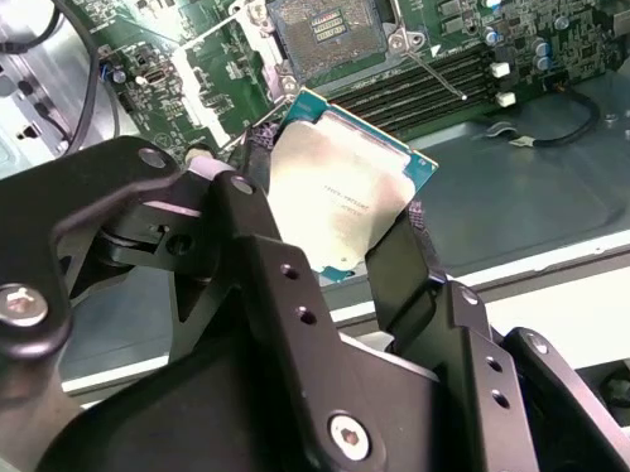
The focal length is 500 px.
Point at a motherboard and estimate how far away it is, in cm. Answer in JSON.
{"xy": [426, 27], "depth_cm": 29.6}
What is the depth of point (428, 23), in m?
0.294
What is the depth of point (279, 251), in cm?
9.1
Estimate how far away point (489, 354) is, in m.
0.096
